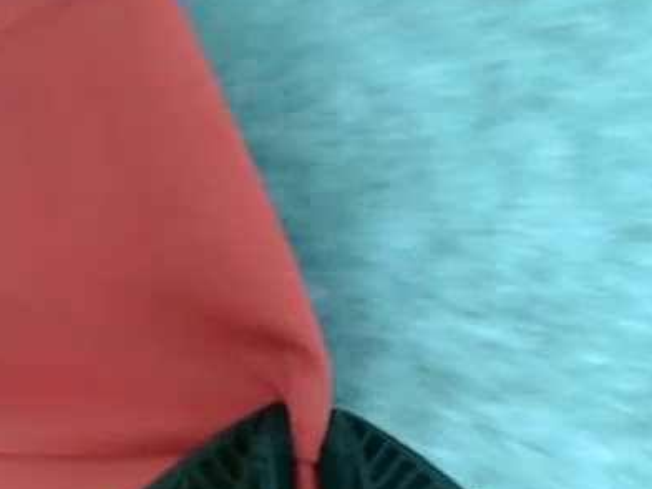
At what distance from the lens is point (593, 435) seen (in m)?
0.13

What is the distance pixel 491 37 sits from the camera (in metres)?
0.13

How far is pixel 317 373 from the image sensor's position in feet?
0.41

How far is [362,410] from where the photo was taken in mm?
130

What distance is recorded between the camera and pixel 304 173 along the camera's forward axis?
0.13 m

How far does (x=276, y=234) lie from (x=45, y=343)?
0.04m

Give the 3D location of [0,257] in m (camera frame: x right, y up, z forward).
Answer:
(-0.052, -0.002, 0.125)

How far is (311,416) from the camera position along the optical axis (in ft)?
0.41

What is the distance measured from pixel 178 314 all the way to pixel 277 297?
17 millimetres

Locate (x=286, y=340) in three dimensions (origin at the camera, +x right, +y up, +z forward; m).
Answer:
(-0.007, -0.016, 0.124)

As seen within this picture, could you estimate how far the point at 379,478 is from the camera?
0.358 feet

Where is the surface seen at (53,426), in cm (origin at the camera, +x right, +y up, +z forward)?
(-4.5, -3.0, 12.8)

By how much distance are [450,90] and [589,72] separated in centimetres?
2.4

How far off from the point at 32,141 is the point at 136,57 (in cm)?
2.1

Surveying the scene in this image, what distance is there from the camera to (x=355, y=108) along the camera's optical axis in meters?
0.13

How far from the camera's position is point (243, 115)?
13.0cm

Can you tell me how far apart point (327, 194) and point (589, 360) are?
2.13 inches

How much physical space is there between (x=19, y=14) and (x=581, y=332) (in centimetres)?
10.6
